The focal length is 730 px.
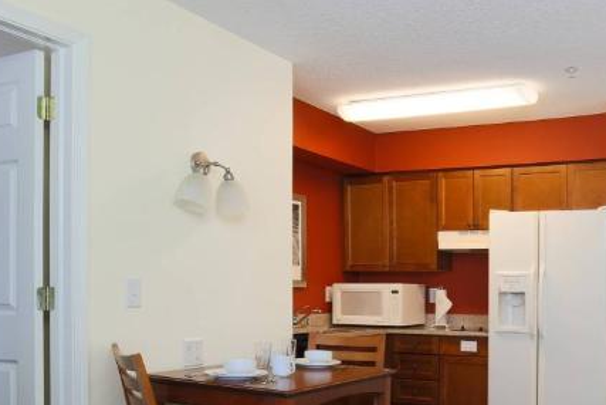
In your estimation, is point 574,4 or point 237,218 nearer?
point 574,4

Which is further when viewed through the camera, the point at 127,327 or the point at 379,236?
the point at 379,236

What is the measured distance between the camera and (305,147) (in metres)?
5.11

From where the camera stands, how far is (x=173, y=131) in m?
3.49

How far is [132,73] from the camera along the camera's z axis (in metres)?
3.34

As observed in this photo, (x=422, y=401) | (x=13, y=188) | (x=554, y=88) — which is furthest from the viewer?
(x=422, y=401)

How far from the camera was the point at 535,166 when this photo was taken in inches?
204

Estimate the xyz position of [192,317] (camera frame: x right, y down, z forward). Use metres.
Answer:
(-0.50, 0.55, 3.52)

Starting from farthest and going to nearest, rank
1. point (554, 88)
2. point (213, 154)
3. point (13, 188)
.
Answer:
point (554, 88)
point (213, 154)
point (13, 188)

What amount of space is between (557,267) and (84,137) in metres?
2.89

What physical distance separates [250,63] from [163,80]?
2.12ft

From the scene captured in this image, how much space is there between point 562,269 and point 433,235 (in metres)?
1.29

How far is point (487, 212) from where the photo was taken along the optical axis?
5.34 metres

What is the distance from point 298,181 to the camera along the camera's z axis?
561 centimetres

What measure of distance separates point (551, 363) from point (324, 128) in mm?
2281

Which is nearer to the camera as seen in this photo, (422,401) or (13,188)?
(13,188)

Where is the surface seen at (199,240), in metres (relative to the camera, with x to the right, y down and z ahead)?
(-0.47, 0.19, 3.59)

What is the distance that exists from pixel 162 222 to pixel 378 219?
2729 millimetres

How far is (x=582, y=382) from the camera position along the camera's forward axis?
4.28m

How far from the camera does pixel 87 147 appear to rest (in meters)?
3.09

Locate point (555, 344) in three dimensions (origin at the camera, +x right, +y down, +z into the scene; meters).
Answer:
(1.62, 0.90, 4.42)

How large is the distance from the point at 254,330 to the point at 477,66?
191 centimetres

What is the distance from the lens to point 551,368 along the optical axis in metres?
4.42
